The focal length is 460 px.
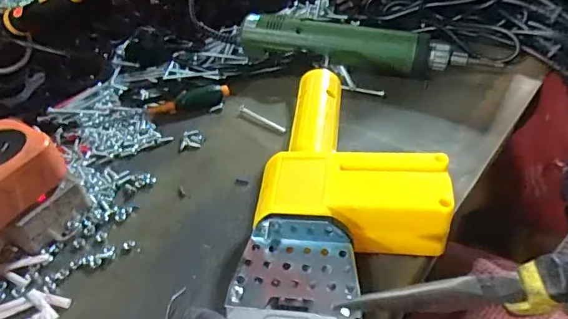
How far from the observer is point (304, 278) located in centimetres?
25.1

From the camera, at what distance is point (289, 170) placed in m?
0.28

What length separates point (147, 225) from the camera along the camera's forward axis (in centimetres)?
32.4

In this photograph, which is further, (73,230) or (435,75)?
(435,75)

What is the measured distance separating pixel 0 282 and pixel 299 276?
189 mm

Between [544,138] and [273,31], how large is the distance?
62.7cm

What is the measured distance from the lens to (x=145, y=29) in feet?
1.65

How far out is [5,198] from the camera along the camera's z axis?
27.8 cm

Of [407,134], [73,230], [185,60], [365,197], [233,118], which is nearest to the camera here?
[365,197]

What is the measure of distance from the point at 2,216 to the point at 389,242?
0.761ft

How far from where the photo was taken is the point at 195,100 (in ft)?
1.42

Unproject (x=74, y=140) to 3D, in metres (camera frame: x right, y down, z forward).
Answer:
(-0.179, -0.016, 0.396)

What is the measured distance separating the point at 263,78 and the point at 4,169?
0.827 ft

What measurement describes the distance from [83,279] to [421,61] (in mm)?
336

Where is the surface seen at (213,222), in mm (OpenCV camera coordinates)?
(-49, 44, 326)

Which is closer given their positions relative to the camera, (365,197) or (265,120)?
(365,197)

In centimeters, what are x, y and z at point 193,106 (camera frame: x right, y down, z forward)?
(-8.4, -5.0, 43.1)

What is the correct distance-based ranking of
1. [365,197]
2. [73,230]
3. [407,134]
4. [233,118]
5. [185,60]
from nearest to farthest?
[365,197], [73,230], [407,134], [233,118], [185,60]

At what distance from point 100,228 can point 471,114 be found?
1.013ft

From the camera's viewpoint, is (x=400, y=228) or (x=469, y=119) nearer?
(x=400, y=228)

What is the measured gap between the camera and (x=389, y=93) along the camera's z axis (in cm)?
43.3

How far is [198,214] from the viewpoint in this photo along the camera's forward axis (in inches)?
13.03

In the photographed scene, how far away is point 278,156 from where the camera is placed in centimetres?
29.0
